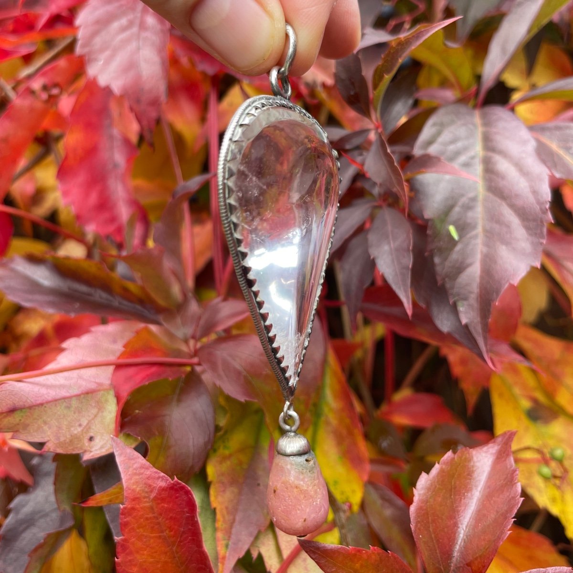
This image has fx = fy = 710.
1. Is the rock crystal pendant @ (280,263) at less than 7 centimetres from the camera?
no
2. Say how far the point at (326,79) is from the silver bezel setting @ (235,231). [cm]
7.2 centimetres
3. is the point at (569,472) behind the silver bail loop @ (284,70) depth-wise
yes
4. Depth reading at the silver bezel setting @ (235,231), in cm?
12.0 centimetres
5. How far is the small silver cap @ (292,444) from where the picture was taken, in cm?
12.5 centimetres
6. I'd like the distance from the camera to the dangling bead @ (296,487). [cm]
12.1 centimetres
